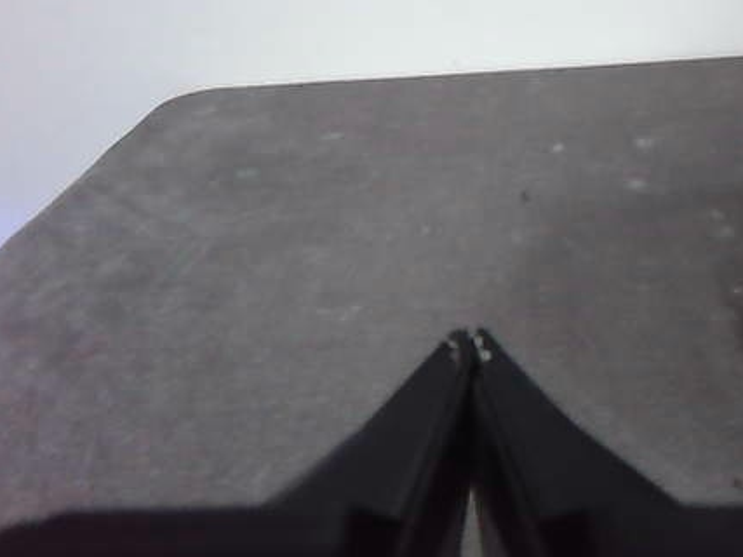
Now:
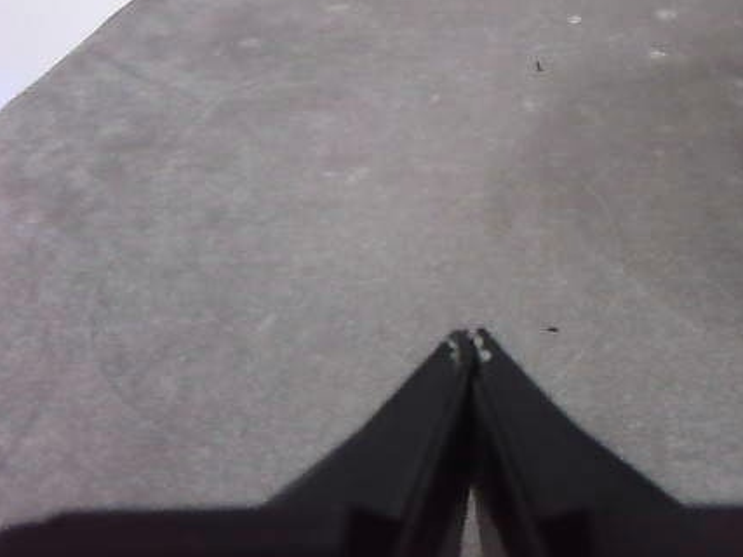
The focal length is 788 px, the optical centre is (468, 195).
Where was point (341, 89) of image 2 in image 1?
[335, 222]
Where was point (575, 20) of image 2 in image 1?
[558, 148]
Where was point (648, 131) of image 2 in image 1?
[631, 265]
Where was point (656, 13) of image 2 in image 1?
[635, 141]
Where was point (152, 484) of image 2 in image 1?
out of view
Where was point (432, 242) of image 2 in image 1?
hidden
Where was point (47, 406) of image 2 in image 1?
out of view
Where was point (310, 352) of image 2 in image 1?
hidden
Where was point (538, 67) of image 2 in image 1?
[524, 197]
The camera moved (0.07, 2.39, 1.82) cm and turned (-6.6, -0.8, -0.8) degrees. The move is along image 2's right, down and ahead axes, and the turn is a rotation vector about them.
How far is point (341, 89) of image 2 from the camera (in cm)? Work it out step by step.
Match in image 1: (335, 222)
Lens distortion: small
Without the rotation = (335, 222) rotated by (6.6, 0.8, 0.8) degrees = (346, 129)
Disparity in y = 129 − 89 = 40 px
Pixels from centre = 129 − 195 = -66 px
Depth = (focal length × move down − pixels from centre × move ahead) ÷ disparity = (788 × 2.39 − (-66) × 1.82) ÷ 40 = (1883.32 − (-120.12)) ÷ 40 = 2003.44 ÷ 40 = 50.1 cm
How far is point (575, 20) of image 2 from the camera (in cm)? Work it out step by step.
Match in image 1: (558, 148)
Lens distortion: small
Without the rotation = (558, 148) rotated by (6.6, 0.8, 0.8) degrees = (572, 57)
Disparity in y = 57 − 20 = 37 px
Pixels from centre = 57 − 195 = -138 px
Depth = (focal length × move down − pixels from centre × move ahead) ÷ disparity = (788 × 2.39 − (-138) × 1.82) ÷ 37 = (1883.32 − (-251.16)) ÷ 37 = 2134.48 ÷ 37 = 57.7 cm
